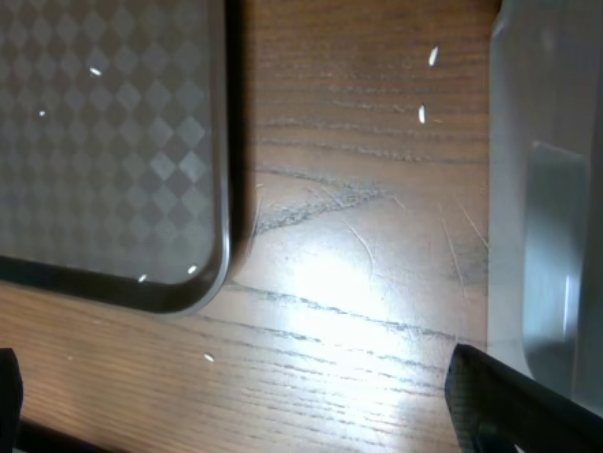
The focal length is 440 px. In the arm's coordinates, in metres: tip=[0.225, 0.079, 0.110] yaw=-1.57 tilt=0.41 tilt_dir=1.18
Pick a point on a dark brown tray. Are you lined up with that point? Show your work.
Dark brown tray: at (60, 72)
Going straight down, the gripper lands at: (340, 230)
Gap right in the image ≈ -0.154 m
Gap up in the image ≈ 0.072 m
Image right, in the arm's axes = (cos(yaw), sin(yaw)) = (cos(-1.57), sin(-1.57)) = (0.001, -1.000)
Image up, in the arm's axes = (-sin(yaw), cos(yaw)) = (1.000, 0.001)
Move = gap right × image right + gap up × image up = -0.154 × (0.001, -1.000) + 0.072 × (1.000, 0.001) = (0.072, 0.154) m
Goal = tip + move = (0.225, 0.079) + (0.072, 0.154) = (0.297, 0.233) m
Length of the move = √(0.072² + 0.154²) = 0.170 m
Lined up (within 0.02 m)? 0.170 ≥ 0.02, so no
